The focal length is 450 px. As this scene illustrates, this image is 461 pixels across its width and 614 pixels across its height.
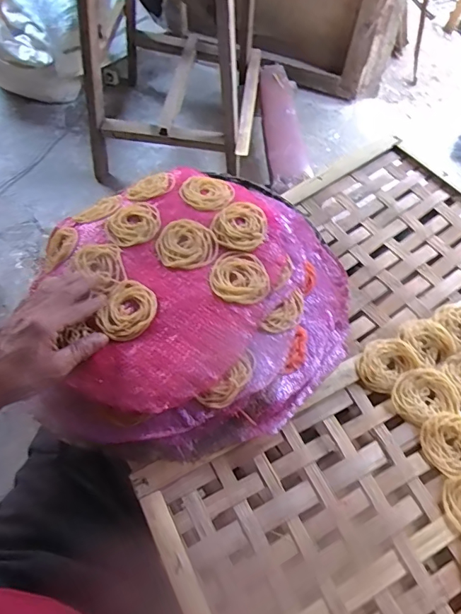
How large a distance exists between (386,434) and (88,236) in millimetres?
432

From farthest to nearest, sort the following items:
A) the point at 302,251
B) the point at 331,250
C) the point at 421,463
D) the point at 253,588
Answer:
1. the point at 331,250
2. the point at 302,251
3. the point at 421,463
4. the point at 253,588

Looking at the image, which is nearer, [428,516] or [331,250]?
[428,516]

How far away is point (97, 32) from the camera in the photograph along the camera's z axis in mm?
1257

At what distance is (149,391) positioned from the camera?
18.58 inches

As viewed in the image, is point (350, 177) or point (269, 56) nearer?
point (350, 177)

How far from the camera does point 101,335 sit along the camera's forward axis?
48.8cm

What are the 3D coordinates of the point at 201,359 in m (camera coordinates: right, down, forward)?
(-0.031, 0.056, 0.487)

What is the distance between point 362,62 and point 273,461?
1.590 metres

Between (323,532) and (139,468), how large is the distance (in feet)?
0.648

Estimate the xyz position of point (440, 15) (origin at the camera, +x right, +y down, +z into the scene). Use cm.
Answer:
(100.3, -139.3, 208.1)

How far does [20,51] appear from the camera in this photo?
68.67 inches

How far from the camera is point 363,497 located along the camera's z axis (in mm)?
477

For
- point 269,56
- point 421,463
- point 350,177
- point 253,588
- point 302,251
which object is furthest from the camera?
point 269,56

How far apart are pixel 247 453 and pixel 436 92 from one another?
191.9 centimetres

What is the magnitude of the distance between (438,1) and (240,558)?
8.758ft

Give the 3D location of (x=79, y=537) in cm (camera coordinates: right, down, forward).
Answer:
(-17.9, 27.3, 54.8)

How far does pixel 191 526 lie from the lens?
0.463 m

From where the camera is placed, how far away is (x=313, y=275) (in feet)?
1.838

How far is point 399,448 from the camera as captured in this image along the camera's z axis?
49.8 cm

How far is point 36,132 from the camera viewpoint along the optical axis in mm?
1798

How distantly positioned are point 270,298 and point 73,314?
0.218 meters

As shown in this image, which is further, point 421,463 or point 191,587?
point 421,463
